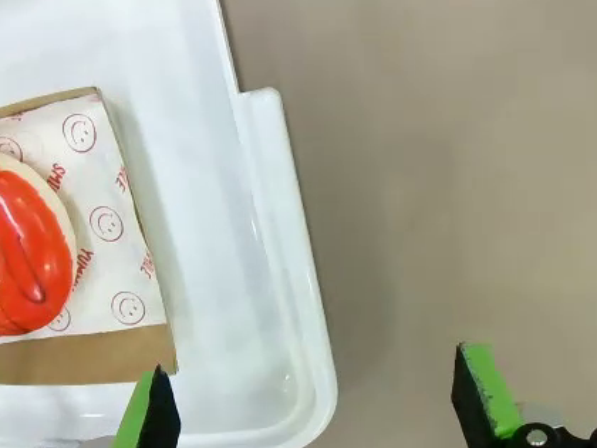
<question>Find which of the spot at <594, 435> and the spot at <442, 376> lies farther from the camera. Format: JSON</question>
<answer>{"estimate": "spot at <442, 376>"}</answer>
<question>Range to the spot at <472, 225> in m? Format: JSON</question>
<answer>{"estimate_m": 0.235}</answer>
<question>The spot at <502, 292> and the spot at <137, 140>: distance in m? Format: JSON</question>
<answer>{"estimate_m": 0.191}</answer>
<question>How much distance lies between the spot at <594, 435> and the spot at <196, 148>, point to point in m? Format: JSON</question>
<answer>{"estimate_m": 0.183}</answer>
